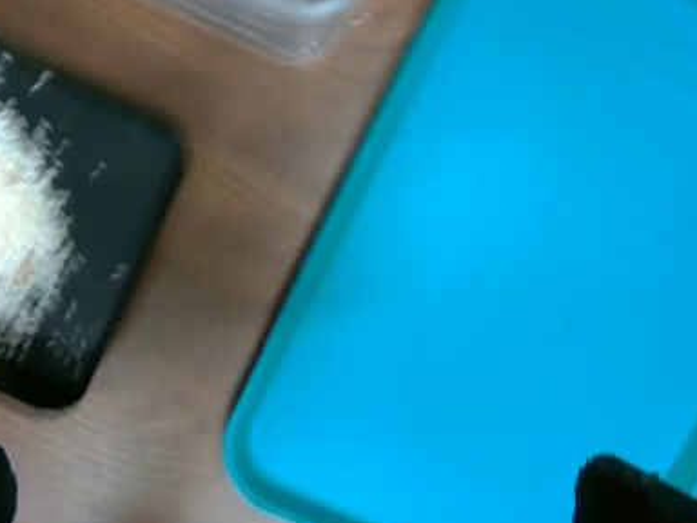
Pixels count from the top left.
Query: Which direction and how far sideways to align the fingertips with the teal tray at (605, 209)? Round it.
Result: My estimate is 8 inches to the right.
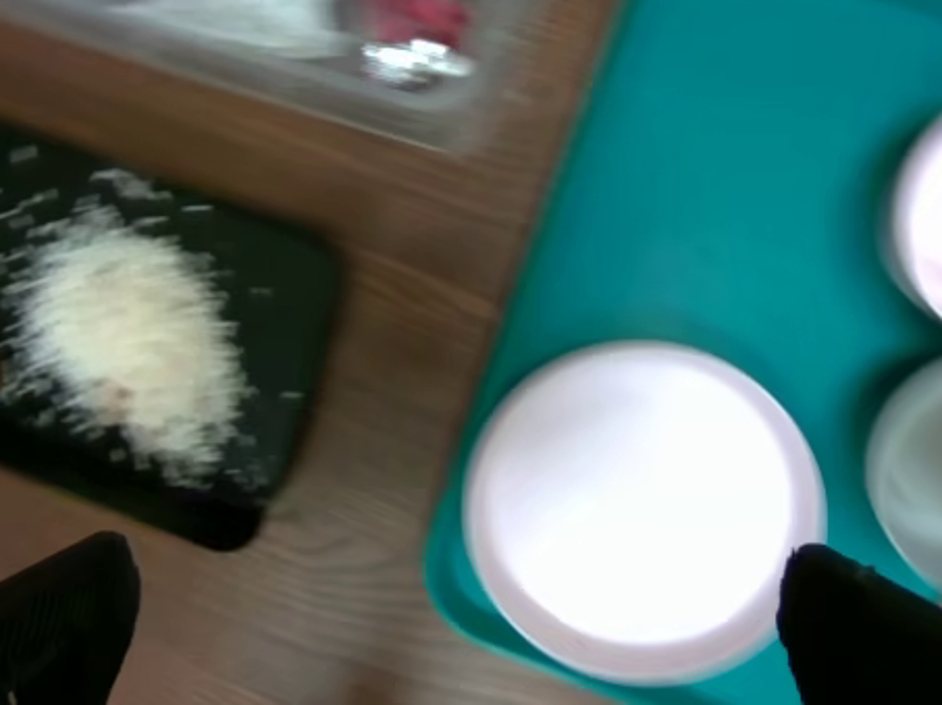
Query: Which direction and how far sideways to align the fingertips with the teal tray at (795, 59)? Round it.
Result: My estimate is 7 inches to the right.
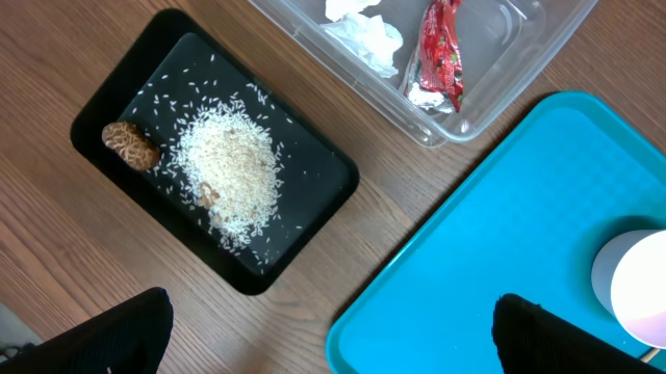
Query: Which direction and how far sideways to align the fingertips with the teal tray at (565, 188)? Round it.
Result: My estimate is 10 inches to the right.
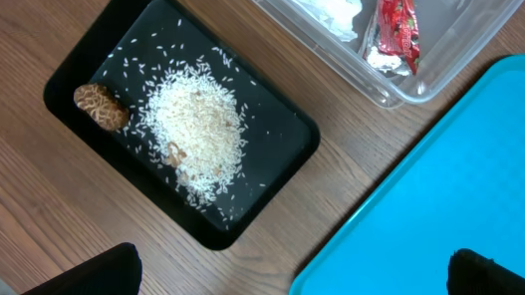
Query: Which direction and how far sideways to align the fingertips with the teal tray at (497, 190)? Round it.
Result: My estimate is 9 inches to the right.
